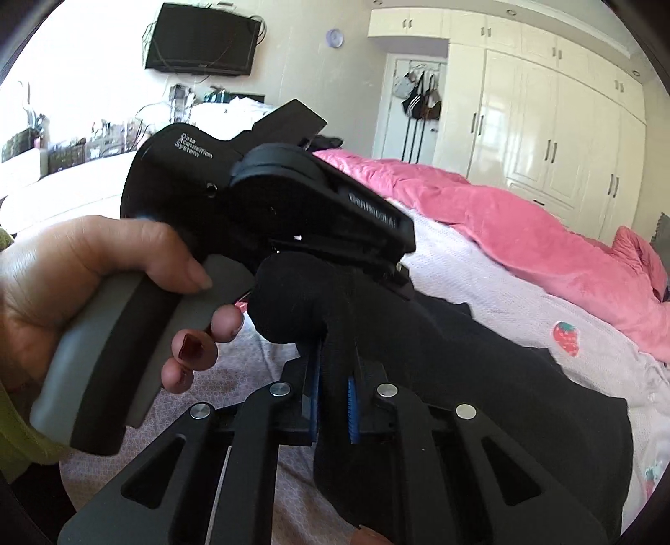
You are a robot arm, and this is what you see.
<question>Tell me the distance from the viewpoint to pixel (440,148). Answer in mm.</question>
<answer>Estimated at 2235 mm.</answer>
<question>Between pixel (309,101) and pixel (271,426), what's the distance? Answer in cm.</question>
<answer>approx 259.3 cm</answer>
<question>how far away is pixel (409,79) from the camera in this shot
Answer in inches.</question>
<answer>I'd say 98.6 in.</answer>
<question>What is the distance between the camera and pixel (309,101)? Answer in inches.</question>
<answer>Close to 79.4 in.</answer>
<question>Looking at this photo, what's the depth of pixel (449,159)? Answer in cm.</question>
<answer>Pixel (449,159) sits about 223.2 cm away.</answer>
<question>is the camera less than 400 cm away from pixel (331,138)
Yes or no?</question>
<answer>Yes.</answer>
